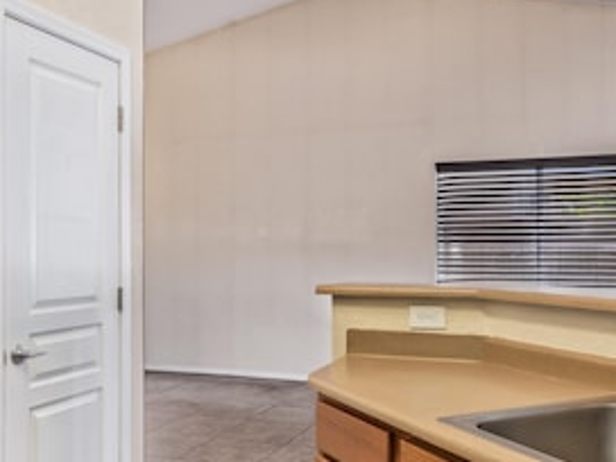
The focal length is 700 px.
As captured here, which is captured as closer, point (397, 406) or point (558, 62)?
point (397, 406)

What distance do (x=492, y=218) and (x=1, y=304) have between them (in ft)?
14.2

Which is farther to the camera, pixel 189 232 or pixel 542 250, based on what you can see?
pixel 189 232

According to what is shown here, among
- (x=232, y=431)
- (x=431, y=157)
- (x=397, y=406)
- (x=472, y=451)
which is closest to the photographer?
(x=472, y=451)

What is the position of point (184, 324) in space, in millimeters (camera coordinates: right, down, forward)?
(-1235, 948, 7020)

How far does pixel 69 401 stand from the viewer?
2.57m

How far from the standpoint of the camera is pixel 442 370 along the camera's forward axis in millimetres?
2110

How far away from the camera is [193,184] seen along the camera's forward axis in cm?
703

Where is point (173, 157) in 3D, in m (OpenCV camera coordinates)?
(-1.35, -0.73, 7.12)

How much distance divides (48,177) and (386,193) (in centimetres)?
405

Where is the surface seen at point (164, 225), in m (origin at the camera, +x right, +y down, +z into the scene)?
(-1.45, -0.05, 7.14)

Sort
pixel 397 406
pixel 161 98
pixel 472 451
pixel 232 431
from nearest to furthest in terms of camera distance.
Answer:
pixel 472 451, pixel 397 406, pixel 232 431, pixel 161 98

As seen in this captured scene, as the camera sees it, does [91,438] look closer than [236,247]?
Yes

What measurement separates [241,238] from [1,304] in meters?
4.56

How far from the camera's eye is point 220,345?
6853 millimetres

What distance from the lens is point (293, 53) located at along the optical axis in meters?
6.64

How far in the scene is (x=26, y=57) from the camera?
2.41 meters

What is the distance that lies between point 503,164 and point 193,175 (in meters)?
3.01

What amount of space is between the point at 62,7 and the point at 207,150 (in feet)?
14.4

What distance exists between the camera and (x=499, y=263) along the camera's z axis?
5.68 metres

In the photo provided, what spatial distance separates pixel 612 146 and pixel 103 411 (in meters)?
4.29

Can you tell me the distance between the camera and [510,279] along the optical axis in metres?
5.65

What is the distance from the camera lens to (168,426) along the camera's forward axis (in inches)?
197
